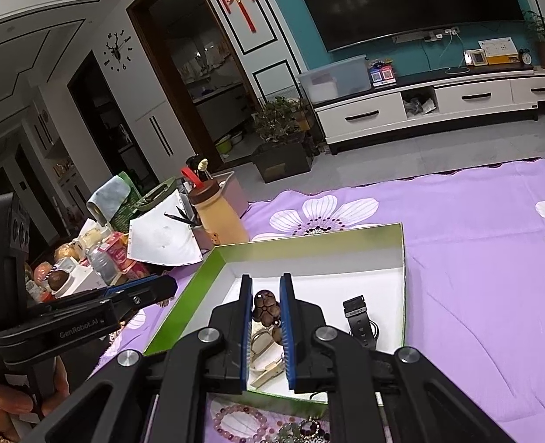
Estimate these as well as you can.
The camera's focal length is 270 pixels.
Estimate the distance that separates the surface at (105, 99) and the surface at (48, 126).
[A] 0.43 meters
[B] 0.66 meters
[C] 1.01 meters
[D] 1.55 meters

[C]

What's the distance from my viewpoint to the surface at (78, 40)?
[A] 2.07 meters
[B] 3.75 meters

[A]

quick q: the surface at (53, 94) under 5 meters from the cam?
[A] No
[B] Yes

[B]

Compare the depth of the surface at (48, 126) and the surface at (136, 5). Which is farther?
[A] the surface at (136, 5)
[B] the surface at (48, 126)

[B]

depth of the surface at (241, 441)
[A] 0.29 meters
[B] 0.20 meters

[B]

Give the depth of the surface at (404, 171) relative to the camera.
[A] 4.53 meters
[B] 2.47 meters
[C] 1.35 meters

[C]

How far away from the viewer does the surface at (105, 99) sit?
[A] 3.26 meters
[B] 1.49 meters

[A]

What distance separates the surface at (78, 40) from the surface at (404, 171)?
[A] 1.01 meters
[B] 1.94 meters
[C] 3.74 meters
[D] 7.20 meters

[C]

